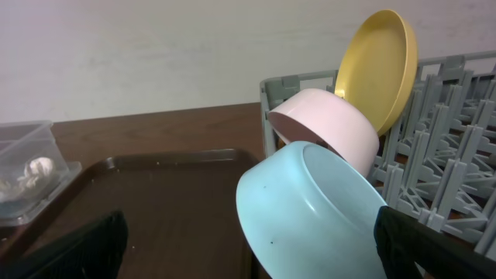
The TCP must translate sideways to align with the yellow plate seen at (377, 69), by 18cm right.
Measured sideways from the fingers, the position of the brown tray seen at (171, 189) is 11cm left.
The depth of the yellow plate is 35cm.
The fingertips would come level with the brown tray after a forward move of 24cm.
